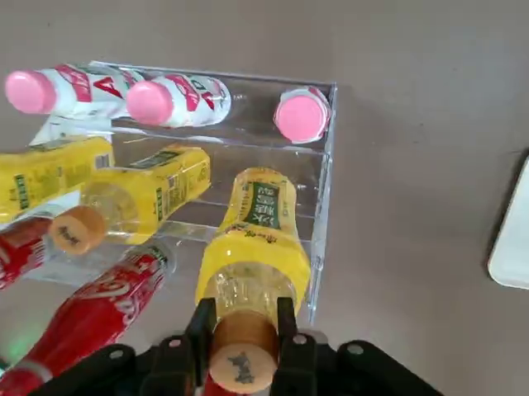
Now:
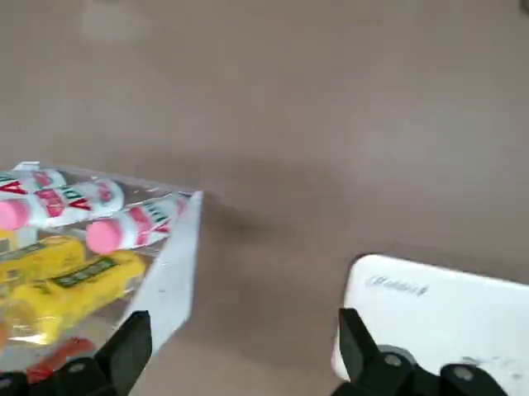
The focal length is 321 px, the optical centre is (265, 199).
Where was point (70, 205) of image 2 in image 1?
[202, 97]
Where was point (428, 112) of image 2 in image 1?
out of view
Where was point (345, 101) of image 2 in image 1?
out of view
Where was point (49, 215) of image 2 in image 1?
[187, 108]
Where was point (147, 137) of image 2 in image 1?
[260, 15]
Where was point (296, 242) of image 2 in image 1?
[454, 138]
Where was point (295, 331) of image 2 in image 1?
[443, 239]
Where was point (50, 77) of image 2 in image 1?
out of view
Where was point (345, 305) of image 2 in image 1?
[509, 205]
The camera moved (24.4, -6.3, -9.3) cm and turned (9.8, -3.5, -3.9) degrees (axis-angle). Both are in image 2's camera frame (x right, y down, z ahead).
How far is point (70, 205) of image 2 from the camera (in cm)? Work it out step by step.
Match in image 1: (202, 97)
Lens distortion: small
Without the rotation = (202, 97) rotated by (-9.8, 3.5, 3.9) degrees = (229, 152)
Shift in x = 229 − 70 = 159 px
Pixels from centre = 229 − 265 = -36 px
Depth = (focal length × move right − pixels from centre × move ahead) / shift = (321 × 24.4 − (-36) × (-9.3)) / 159 = (7832.4 − 334.8) / 159 = 7497.6 / 159 = 47.2 cm
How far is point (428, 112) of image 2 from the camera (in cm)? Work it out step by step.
Match in image 1: out of view, so can't triangulate
Estimated depth ≈ 46.1 cm
